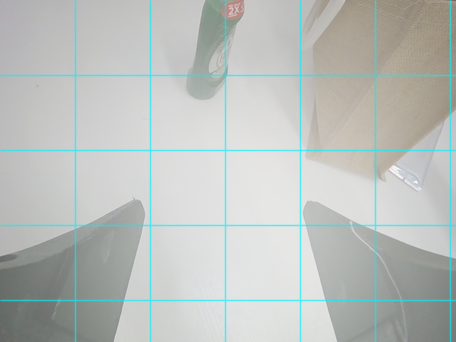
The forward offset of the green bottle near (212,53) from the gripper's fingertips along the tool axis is twenty-nine centimetres.
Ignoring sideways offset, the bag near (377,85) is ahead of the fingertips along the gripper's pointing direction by twenty-three centimetres.
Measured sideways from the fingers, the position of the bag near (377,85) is nineteen centimetres right.
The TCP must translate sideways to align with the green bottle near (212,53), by two centimetres left.
